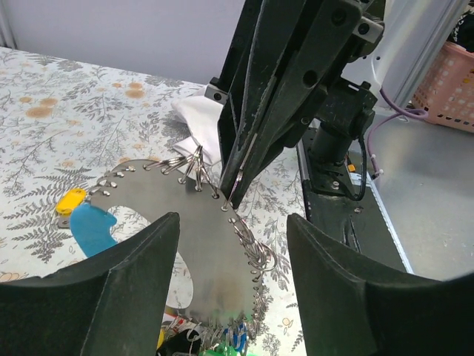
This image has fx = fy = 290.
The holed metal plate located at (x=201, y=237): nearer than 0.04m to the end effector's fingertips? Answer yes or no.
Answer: Yes.
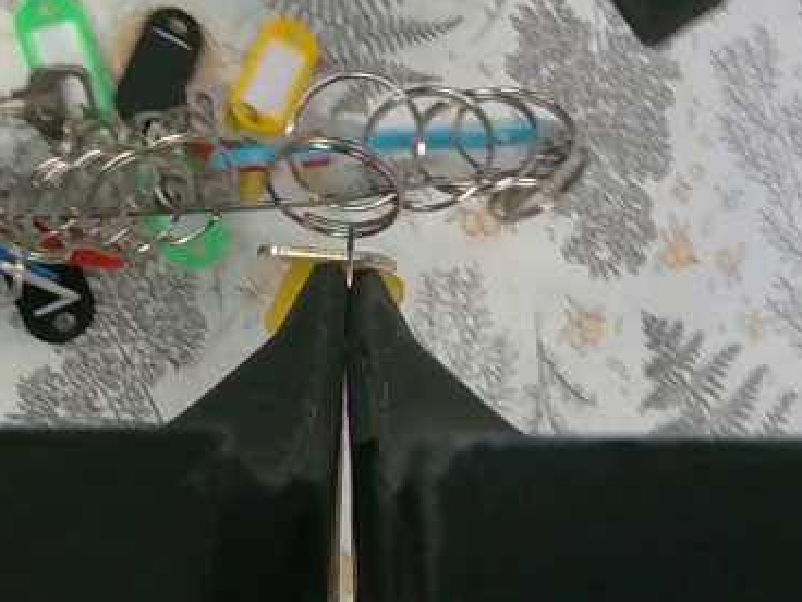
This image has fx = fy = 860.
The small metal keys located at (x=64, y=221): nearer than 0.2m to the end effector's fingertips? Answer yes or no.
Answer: Yes.
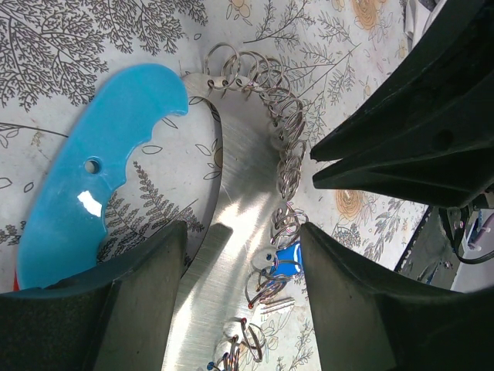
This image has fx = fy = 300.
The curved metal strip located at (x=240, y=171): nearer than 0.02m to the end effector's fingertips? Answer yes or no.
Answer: No.
